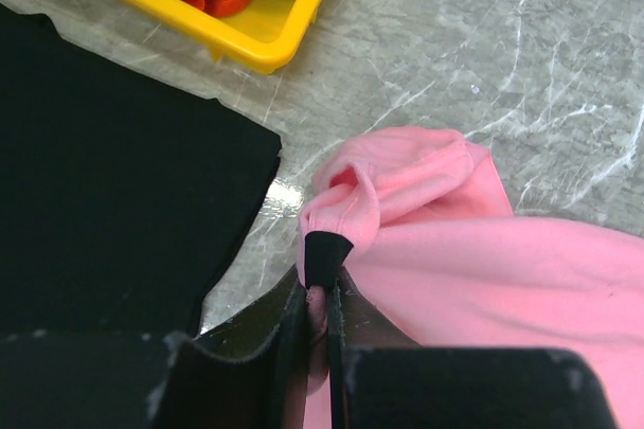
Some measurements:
Along the gripper's pointing direction, how far is the fingertip plane from the pink cloth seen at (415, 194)?
Answer:
Something like 3.5 inches.
do i go right to grab the pink cloth? Write 1 for yes and 0 for no.
Answer:
1
